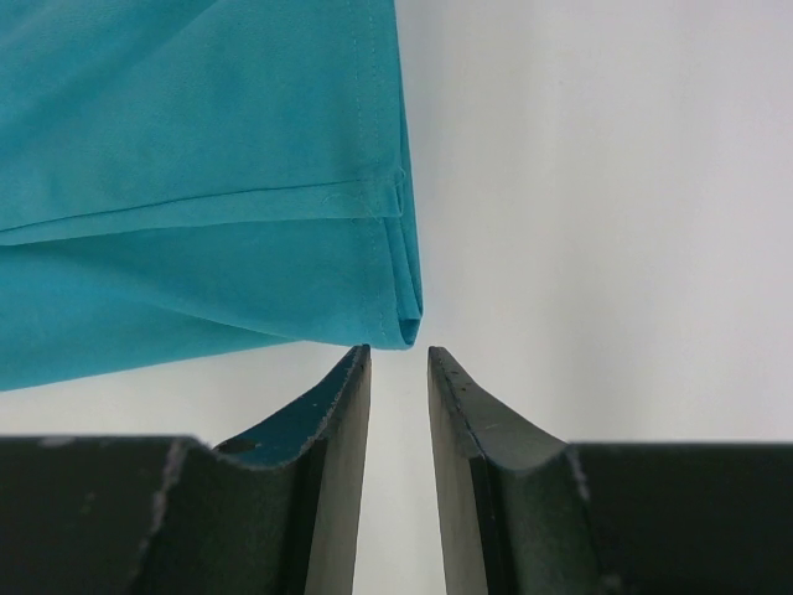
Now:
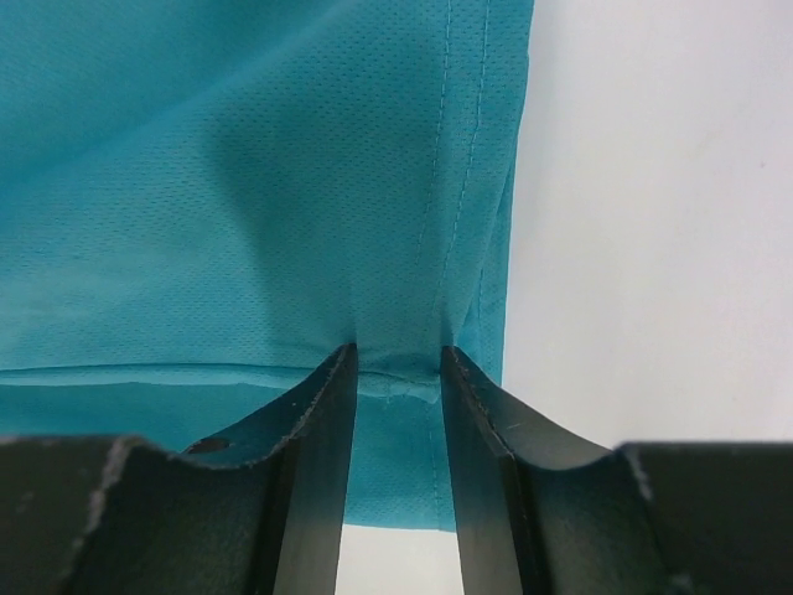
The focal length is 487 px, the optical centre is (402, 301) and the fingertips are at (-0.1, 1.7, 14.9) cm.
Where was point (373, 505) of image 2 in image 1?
[322, 321]
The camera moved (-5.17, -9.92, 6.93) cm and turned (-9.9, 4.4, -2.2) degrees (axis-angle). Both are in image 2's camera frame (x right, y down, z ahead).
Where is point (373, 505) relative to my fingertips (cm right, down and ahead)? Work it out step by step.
Same point in image 1: (322, 321)
Lens distortion: small
Without the rotation = (322, 321) rotated by (9.9, -4.4, 2.2) degrees = (283, 232)
Parallax in y = 232 - 505 = -273 px
Pixels from centre = 232 - 301 = -69 px
Depth = (focal length · move down - pixels from centre · move ahead) / parallax = (487 · (-9.92) - (-69) · 6.93) / (-273) = (-4831.04 - (-478.17)) / (-273) = -4352.87 / (-273) = 15.9 cm
Right of the camera = (x - centre x) · depth / focal length = (373 - 402) · 15.9 / 487 = -0.9 cm
Down from the camera = (y - centre y) · depth / focal length = (505 - 301) · 15.9 / 487 = 6.7 cm
Offset = (right, down, depth) - fingertips = (-0.9, 6.7, 15.9) - (-0.1, 1.7, 14.9) = (-0.8, 5.0, 1.0) cm
Between the fingers? no
